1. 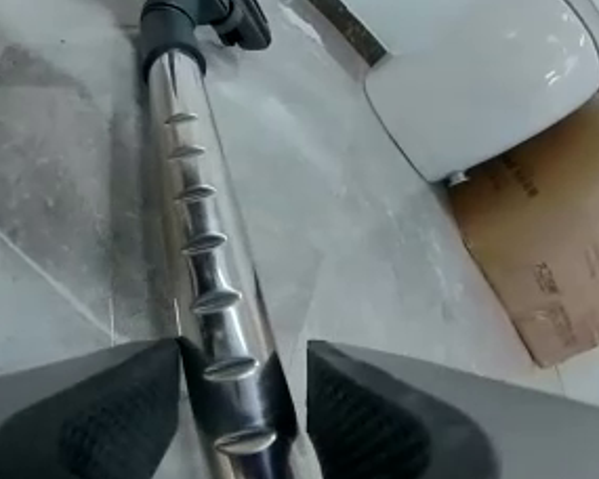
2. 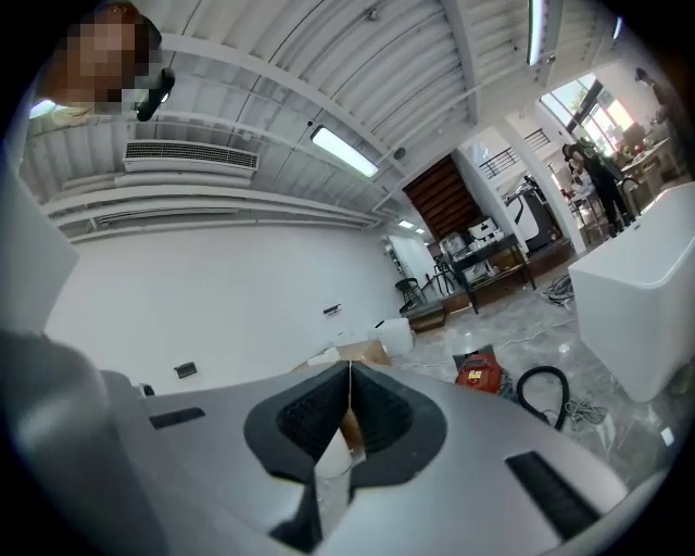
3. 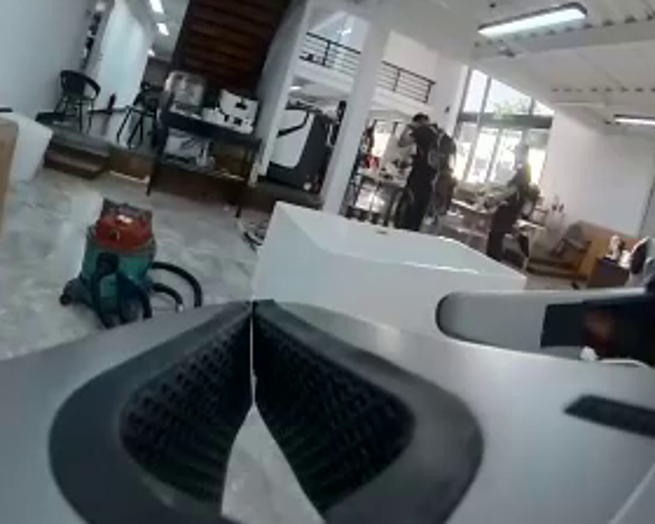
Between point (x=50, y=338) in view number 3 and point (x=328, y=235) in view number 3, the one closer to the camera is point (x=50, y=338) in view number 3.
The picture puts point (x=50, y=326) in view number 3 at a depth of 119 cm.
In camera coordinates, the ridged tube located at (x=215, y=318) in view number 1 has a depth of 11 cm.
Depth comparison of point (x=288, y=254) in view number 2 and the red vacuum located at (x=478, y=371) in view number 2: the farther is point (x=288, y=254) in view number 2.
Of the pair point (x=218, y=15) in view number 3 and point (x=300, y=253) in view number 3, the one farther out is point (x=218, y=15) in view number 3.
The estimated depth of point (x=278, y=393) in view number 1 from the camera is 11 cm.
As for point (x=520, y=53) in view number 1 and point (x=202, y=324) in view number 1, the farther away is point (x=520, y=53) in view number 1.
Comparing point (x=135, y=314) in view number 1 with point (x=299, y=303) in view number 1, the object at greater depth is point (x=299, y=303) in view number 1.
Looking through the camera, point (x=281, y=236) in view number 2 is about 225 cm away.
